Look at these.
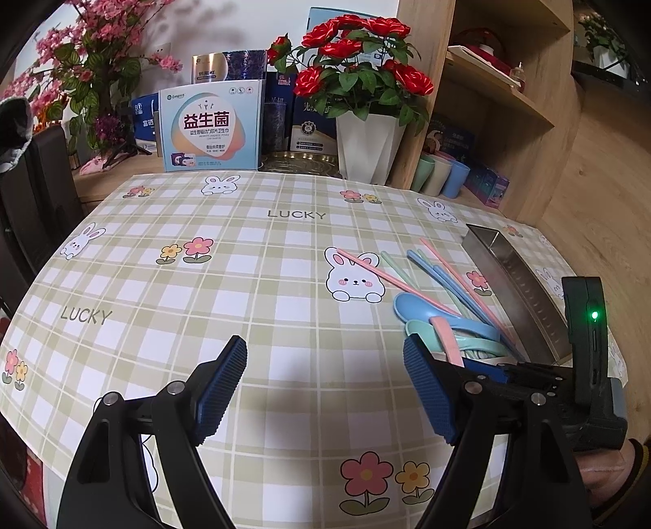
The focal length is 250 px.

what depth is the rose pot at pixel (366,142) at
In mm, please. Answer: 483 mm
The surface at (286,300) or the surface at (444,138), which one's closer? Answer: the surface at (286,300)
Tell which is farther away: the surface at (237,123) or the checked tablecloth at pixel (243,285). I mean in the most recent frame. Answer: the surface at (237,123)
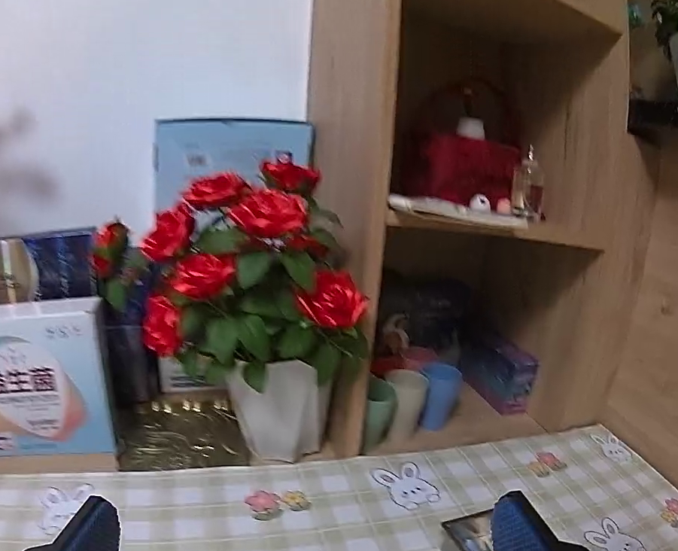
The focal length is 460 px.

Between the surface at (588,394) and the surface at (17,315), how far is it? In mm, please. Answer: 963 mm
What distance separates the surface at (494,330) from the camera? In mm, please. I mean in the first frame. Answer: 239 mm
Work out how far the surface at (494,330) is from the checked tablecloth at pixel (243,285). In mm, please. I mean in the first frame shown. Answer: 296 mm
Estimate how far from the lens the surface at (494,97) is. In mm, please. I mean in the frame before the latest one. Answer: 500 mm
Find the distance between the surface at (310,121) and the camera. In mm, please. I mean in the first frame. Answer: 667 mm
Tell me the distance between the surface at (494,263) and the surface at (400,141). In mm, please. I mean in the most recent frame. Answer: 341 mm
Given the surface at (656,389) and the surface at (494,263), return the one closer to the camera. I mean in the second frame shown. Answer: the surface at (656,389)
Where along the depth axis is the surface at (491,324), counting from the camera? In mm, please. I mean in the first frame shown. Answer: 268 mm
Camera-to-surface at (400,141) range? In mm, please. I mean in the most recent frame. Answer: 864 mm
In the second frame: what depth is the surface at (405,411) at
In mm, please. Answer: 718 mm
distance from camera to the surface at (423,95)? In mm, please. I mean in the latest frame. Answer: 870 mm
